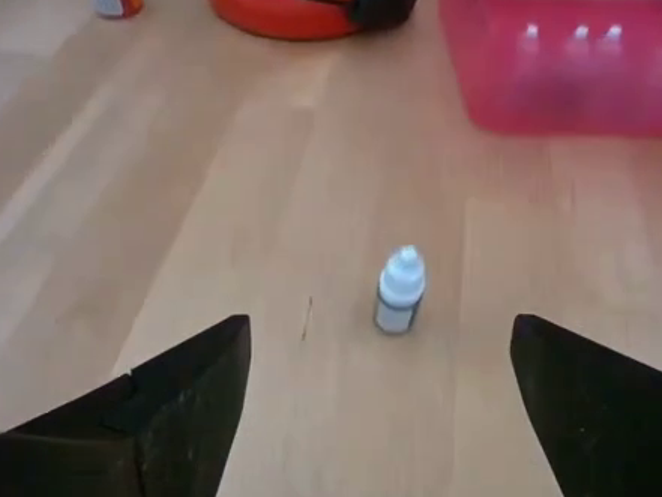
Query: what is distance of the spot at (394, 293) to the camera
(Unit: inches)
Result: 7.4 inches.
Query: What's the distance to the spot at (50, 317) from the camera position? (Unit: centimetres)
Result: 21.4 centimetres, roughly.
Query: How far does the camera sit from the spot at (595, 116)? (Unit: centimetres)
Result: Depth: 27.7 centimetres.
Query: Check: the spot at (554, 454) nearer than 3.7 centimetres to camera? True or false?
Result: False.
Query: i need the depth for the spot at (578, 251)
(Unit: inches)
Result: That's 9.5 inches.
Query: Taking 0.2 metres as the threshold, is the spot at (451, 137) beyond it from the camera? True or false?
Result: True.
